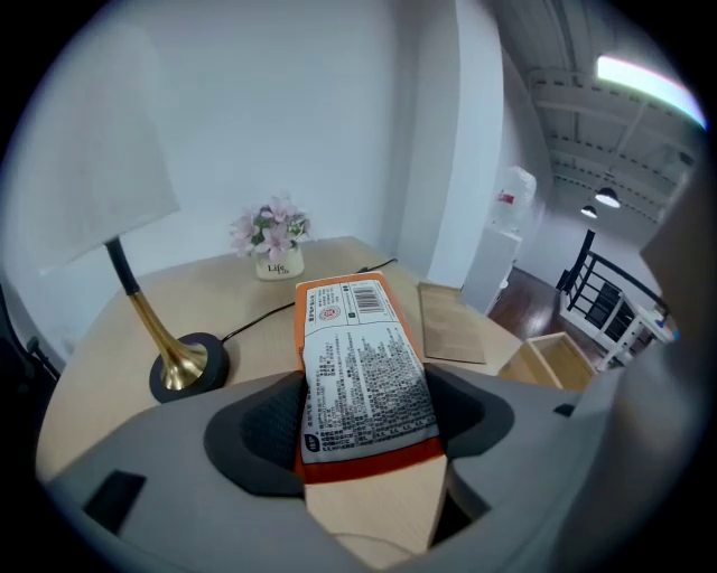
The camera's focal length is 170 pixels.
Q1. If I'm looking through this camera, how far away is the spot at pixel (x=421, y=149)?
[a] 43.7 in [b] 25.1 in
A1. b

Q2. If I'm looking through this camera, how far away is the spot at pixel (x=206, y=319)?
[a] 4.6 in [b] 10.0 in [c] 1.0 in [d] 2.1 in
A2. b

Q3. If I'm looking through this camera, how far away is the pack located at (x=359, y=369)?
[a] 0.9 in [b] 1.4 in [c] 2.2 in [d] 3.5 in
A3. d

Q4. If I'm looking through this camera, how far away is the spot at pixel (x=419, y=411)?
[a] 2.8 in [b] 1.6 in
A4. a

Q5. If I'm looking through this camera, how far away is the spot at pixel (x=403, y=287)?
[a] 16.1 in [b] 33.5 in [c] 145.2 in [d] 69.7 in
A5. a

